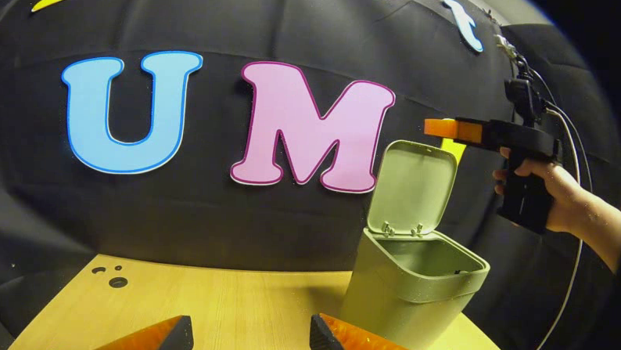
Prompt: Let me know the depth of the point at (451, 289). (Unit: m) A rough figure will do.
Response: The point at (451, 289) sits about 0.28 m away.

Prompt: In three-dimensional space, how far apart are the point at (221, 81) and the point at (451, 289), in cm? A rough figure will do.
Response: I get 57 cm.

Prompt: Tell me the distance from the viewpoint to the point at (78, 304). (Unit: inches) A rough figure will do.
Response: That's 11 in.

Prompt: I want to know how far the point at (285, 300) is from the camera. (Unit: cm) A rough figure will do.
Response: 54 cm from the camera.

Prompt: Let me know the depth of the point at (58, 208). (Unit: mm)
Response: I'd say 372 mm.

